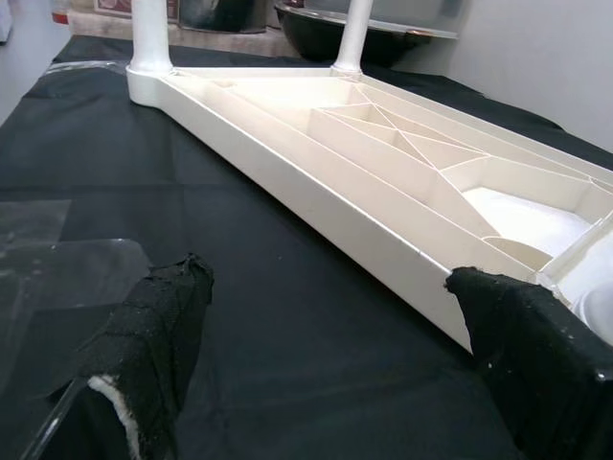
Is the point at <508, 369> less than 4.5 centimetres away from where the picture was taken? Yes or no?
No.

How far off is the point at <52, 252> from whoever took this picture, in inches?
9.0 inches.

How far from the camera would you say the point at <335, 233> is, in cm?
26.0 centimetres.

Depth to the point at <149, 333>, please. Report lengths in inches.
2.6 inches.

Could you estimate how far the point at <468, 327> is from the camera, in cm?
9.4 centimetres.

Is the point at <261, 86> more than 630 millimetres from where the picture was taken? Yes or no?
No.

